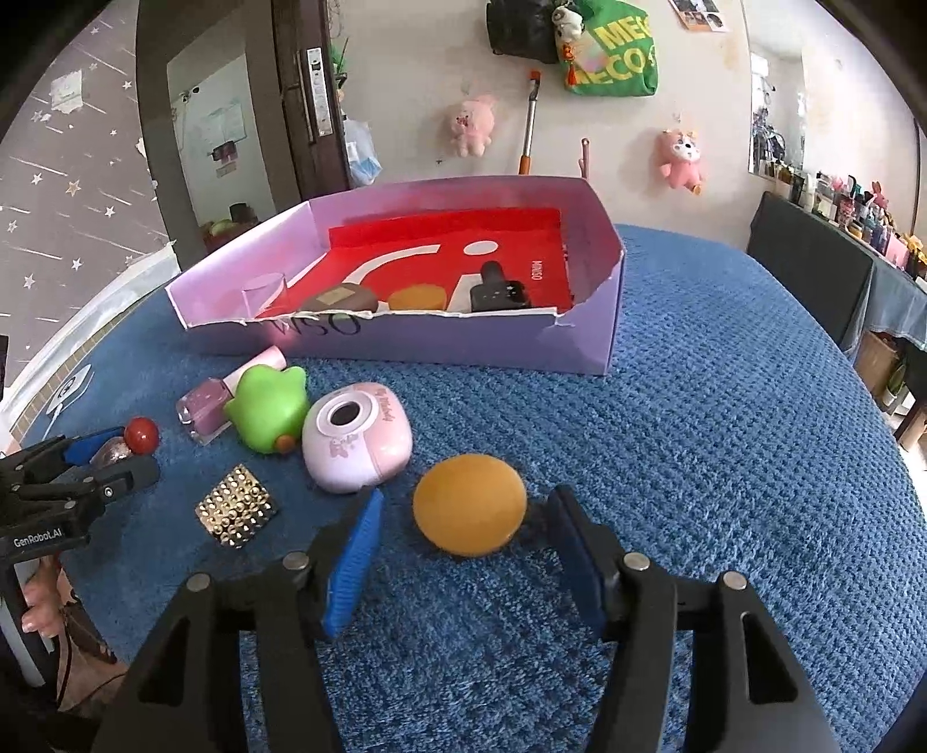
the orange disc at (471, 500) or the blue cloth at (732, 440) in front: the orange disc
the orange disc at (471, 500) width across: 3.7 centimeters
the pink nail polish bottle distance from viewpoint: 16.0 centimeters
